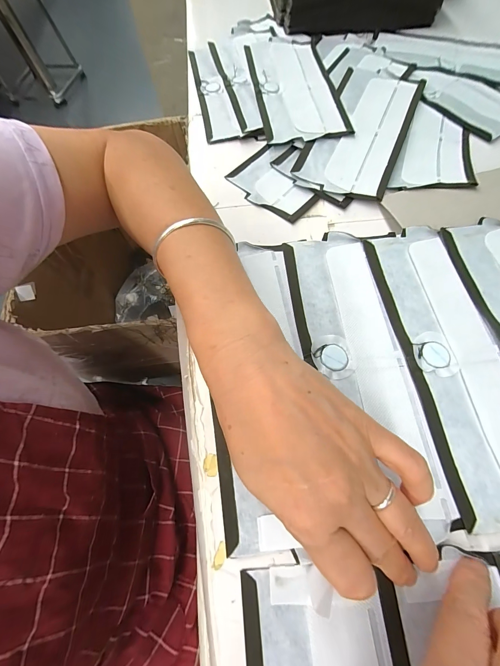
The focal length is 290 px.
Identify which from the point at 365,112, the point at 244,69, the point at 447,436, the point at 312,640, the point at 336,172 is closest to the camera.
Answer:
the point at 312,640

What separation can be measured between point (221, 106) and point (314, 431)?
0.44 meters

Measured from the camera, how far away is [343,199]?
322 mm

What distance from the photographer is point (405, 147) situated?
347 millimetres

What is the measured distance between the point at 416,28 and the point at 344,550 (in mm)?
685

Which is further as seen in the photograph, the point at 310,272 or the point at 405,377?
the point at 310,272

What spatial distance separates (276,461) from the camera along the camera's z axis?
145mm

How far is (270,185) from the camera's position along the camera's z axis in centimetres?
33.7

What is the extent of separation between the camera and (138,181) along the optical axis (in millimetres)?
213

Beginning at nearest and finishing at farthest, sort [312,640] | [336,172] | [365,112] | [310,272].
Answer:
1. [312,640]
2. [310,272]
3. [336,172]
4. [365,112]

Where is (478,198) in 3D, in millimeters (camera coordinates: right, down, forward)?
(230, -136, 291)

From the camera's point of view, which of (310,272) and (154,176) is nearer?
(154,176)

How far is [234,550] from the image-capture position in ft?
0.60

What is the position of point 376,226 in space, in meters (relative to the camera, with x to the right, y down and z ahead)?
(0.138, -0.117, 0.315)

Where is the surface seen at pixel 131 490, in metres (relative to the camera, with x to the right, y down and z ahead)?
(-0.127, 0.169, 0.310)

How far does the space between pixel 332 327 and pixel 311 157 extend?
227mm

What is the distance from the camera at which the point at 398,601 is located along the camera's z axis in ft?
0.56

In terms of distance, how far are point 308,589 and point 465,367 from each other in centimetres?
18.8

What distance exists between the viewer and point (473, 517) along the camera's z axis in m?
0.18

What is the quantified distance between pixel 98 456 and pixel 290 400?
7.66 inches

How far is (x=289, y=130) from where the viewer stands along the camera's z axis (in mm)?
354

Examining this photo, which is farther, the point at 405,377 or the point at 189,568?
the point at 189,568

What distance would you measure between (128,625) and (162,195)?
0.39 meters
